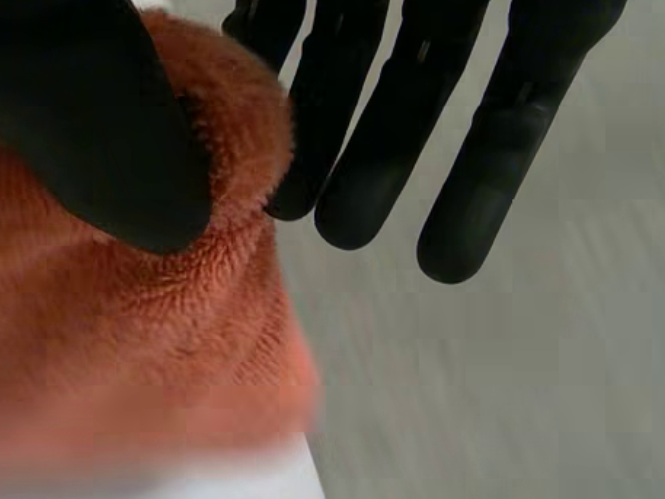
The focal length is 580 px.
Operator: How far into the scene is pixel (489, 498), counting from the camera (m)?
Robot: 0.554 m.
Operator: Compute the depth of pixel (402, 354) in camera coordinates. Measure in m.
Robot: 0.606 m.
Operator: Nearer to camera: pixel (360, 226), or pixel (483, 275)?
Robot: Pixel (360, 226).
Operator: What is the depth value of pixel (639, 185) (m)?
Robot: 0.587 m.
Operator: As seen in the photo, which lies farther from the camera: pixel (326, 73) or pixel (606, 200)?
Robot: Pixel (606, 200).
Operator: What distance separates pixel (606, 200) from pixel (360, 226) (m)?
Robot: 0.524 m.
